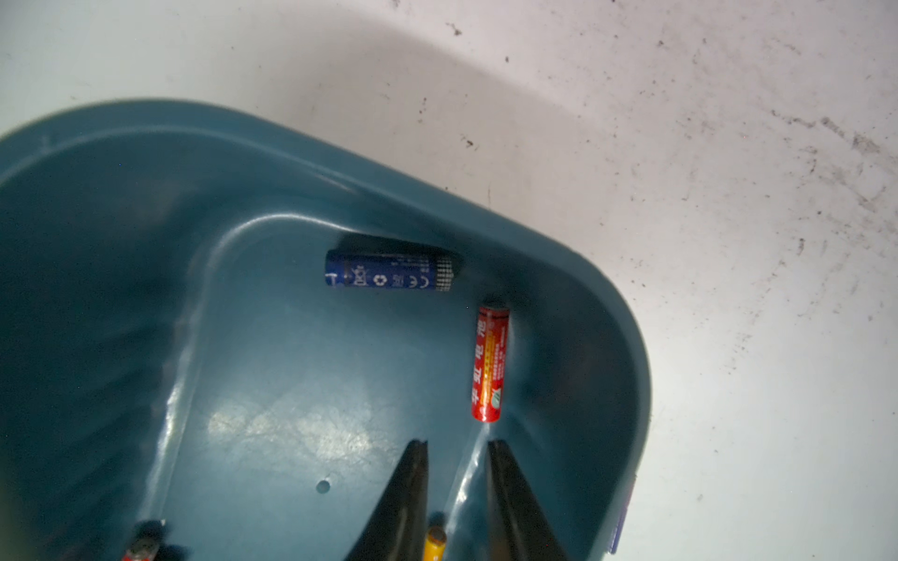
The camera's distance to the red battery located at (494, 316) comes out to 136 mm.
Expressed in the hand's own frame, the displacement to the dark battery located at (351, 269) is 39 mm left, 37 mm up and 45 mm forward.
The side offset from the fingertips to the red battery located at (494, 316) works out to 18 mm right.
